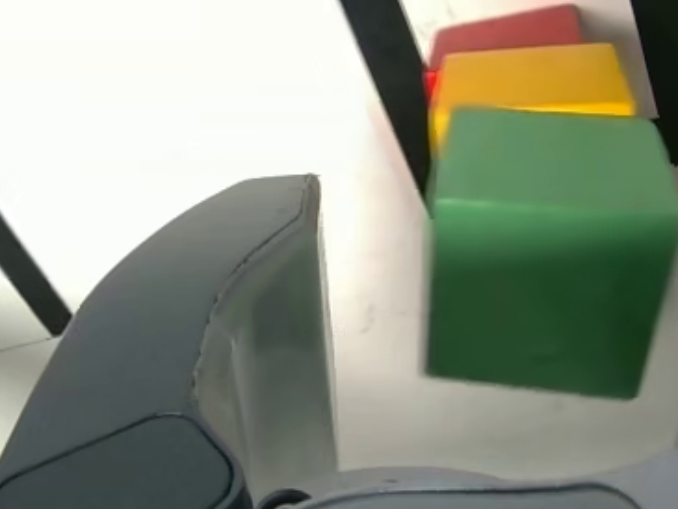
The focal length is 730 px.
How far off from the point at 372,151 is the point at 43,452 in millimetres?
191

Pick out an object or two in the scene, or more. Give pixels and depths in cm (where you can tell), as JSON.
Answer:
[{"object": "green cube", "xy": [550, 255]}, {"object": "yellow cube", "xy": [534, 80]}, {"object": "red cube", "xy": [508, 34], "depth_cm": 21.3}]

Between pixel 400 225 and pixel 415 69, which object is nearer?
pixel 415 69

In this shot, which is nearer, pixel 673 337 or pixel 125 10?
pixel 125 10

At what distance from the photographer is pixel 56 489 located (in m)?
0.069

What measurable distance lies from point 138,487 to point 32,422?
0.017 m

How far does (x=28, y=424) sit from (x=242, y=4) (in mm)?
185

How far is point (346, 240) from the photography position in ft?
0.896

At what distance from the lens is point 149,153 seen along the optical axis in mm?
269

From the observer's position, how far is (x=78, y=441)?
0.074 meters

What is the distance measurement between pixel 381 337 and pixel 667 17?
0.153 metres

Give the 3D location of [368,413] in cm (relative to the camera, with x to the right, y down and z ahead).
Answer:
(1.3, 7.0, 31.9)

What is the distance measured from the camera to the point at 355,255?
27.6cm

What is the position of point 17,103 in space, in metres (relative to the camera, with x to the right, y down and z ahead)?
(-0.122, -0.057, 0.269)

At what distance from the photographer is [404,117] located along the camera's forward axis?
0.795 ft

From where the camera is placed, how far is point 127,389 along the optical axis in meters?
0.079

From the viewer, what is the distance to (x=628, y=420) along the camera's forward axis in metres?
0.293

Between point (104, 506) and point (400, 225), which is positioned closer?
point (104, 506)
